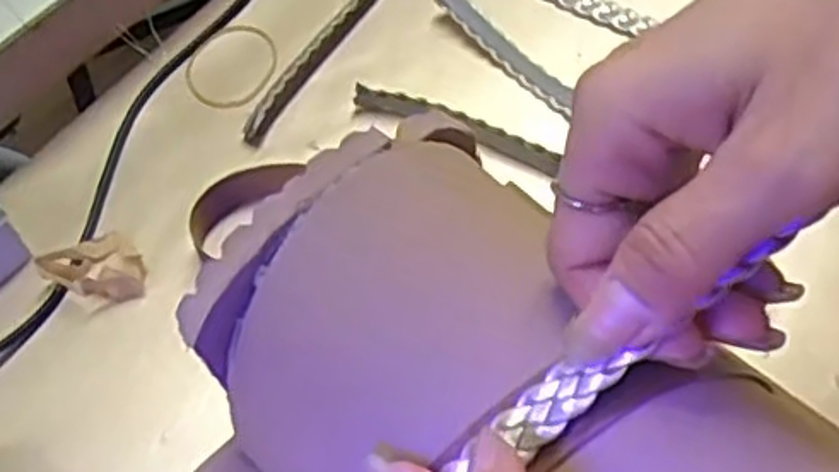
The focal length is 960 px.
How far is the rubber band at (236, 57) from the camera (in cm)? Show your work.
Endpoints: (199, 104), (269, 34)
Physical size ~ 4.7 cm
Apparent size = sqrt((269 - 199)**2 + (104 - 34)**2) = 99 px
Distance = focal length * physical size / apparent size = 960 * 4.7 / 99 = 45.6 cm
